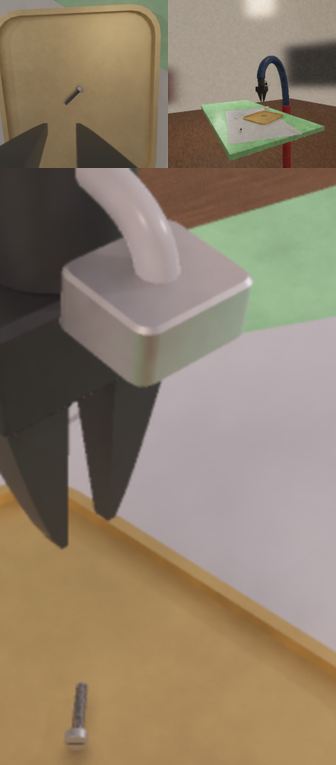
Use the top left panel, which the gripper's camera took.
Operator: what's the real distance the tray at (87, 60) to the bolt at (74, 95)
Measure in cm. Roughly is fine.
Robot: 6 cm
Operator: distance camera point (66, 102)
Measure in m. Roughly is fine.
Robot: 0.25 m
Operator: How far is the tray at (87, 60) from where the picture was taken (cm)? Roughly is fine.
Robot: 25 cm
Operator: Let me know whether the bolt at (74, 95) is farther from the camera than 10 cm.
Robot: yes
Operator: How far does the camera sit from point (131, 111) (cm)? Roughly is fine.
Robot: 27 cm
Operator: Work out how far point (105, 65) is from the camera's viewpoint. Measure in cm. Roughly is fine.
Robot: 25 cm
